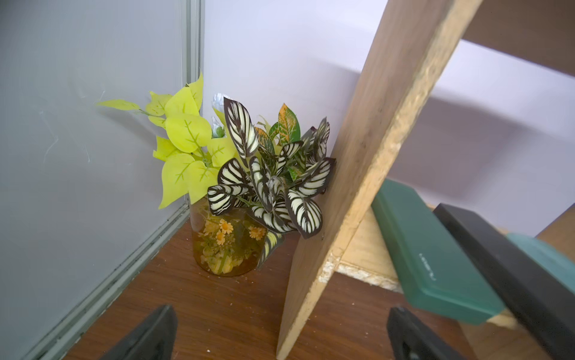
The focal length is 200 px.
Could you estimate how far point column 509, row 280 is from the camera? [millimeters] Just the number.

201

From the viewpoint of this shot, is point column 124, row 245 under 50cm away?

Yes

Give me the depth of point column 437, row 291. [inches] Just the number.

6

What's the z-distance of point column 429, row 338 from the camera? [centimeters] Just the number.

7

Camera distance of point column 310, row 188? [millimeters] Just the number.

246

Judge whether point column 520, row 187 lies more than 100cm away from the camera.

No

